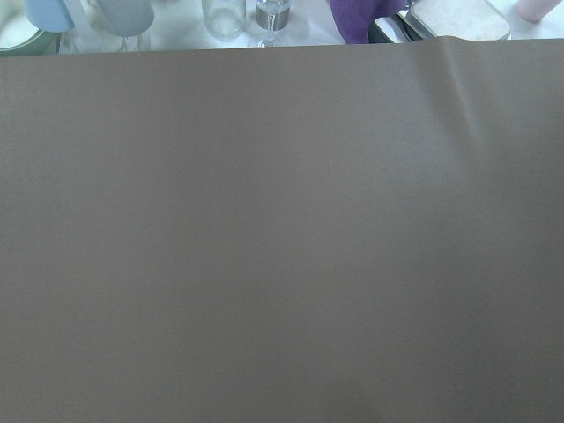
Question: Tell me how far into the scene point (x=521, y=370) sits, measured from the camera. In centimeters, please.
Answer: Approx. 46.2 cm.

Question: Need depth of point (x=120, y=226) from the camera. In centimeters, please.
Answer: Approx. 47.5 cm.

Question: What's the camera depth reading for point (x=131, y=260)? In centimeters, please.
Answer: Approx. 46.4 cm.

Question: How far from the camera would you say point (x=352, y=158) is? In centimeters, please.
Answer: Approx. 53.0 cm.

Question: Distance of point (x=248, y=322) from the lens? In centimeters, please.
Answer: Approx. 45.5 cm.

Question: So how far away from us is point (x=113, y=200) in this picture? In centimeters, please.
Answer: Approx. 48.4 cm.

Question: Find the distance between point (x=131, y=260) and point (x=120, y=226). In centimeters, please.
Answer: Approx. 4.4 cm.

